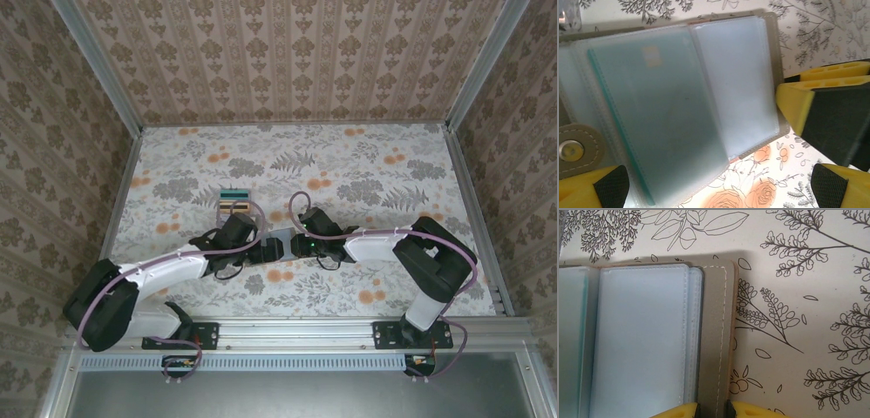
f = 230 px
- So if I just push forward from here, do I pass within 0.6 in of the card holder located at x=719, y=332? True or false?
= False.
